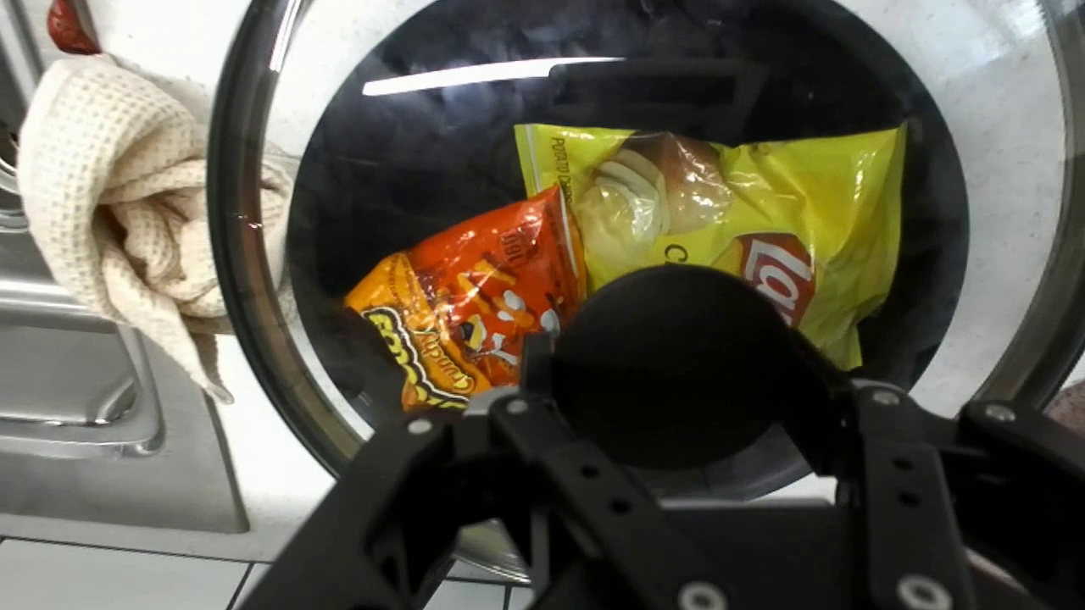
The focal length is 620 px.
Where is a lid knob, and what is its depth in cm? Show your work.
Position in the image: (670, 359)
Opposite edges: (612, 283), (737, 451)
Size in pixels = sqrt((737 - 612)^2 + (451 - 283)^2) = 209 px
Physical size ≈ 5.2 cm
Distance = focal length * physical size / size in pixels = 620 * 5.2 / 209 = 15.4 cm
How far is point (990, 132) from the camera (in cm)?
27.5
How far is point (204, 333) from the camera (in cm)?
30.6
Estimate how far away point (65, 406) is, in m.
0.42
